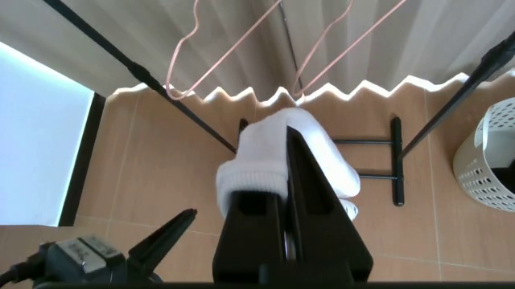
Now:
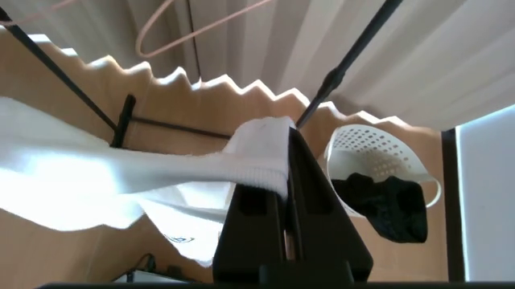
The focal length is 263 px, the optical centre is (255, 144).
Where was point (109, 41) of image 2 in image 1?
[219, 76]
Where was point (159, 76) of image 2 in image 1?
[264, 99]
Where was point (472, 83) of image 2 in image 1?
out of view
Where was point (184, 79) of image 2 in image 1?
[287, 96]
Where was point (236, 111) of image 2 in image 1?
[346, 115]
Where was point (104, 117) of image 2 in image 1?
[225, 143]
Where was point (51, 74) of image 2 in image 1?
[179, 114]
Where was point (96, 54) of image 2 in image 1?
[210, 89]
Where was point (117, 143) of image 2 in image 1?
hidden
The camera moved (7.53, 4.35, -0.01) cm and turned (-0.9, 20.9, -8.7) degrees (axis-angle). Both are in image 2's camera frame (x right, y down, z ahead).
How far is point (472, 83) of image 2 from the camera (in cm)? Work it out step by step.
Match in image 1: out of view, so can't triangulate
Depth: about 105.5 cm
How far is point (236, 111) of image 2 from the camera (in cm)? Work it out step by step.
Match in image 1: (346, 115)
Lens distortion: small
Corrected for the turn = (346, 115) rotated by (0.9, -20.9, 8.7) degrees = (250, 119)
Disparity in x = 250 - 236 = 14 px
Pixels from centre = 250 - 255 = -5 px
Depth = (focal length * move right - pixels from centre * move ahead) / disparity = (263 * 7.53 - (-5) * (-0.01)) / 14 = (1980.39 - 0.05) / 14 = 1980.34 / 14 = 141.5 cm
